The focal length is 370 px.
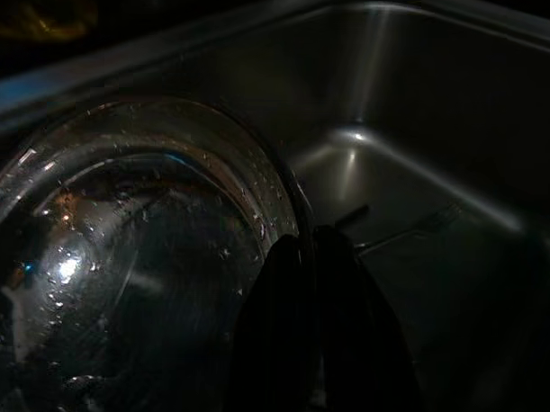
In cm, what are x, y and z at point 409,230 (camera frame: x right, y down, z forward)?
(15.3, 2.8, 41.7)

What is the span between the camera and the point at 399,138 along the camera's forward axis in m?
0.46

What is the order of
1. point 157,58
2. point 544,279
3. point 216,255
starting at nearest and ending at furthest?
point 216,255, point 157,58, point 544,279

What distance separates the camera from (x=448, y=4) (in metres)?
0.37

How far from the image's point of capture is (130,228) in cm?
15.8

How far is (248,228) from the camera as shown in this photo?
12.9 cm

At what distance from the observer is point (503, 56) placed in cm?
34.7

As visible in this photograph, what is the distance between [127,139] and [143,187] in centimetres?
2.1

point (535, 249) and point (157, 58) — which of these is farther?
point (535, 249)

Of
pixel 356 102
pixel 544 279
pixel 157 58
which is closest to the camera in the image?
pixel 157 58

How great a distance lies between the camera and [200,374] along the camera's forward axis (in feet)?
0.42

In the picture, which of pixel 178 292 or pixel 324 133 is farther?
pixel 324 133

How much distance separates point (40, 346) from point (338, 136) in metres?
0.40

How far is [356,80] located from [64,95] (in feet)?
1.01

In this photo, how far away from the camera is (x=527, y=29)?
0.33 m

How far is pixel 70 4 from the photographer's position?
265 mm

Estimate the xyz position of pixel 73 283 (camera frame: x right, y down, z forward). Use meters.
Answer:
(-0.087, 0.033, 0.159)

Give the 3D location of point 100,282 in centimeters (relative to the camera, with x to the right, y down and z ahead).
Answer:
(-7.4, 3.2, 15.7)

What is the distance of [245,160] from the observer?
0.12 meters

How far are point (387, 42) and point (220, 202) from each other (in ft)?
1.15

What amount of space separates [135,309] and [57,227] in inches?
2.16

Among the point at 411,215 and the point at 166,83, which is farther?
the point at 411,215

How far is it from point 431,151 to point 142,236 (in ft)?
1.28
